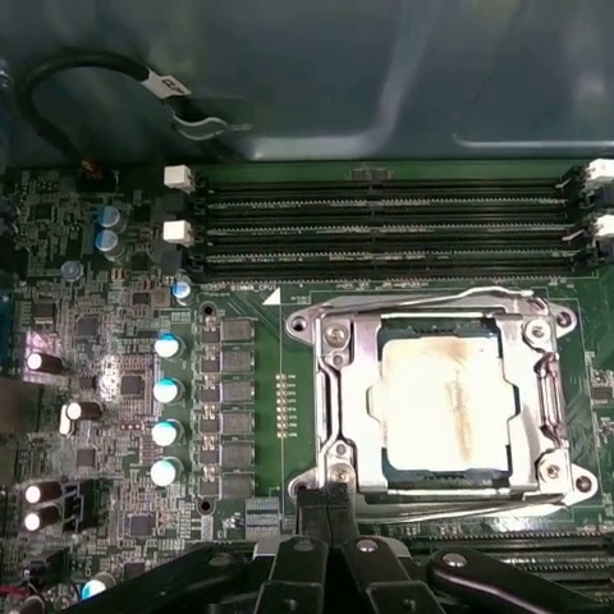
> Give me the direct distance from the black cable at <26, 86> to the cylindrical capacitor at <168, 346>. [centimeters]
8.5
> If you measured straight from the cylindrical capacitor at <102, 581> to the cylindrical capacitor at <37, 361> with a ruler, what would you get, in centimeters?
7.3
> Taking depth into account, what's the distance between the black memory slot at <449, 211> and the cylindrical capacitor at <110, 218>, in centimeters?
12.2
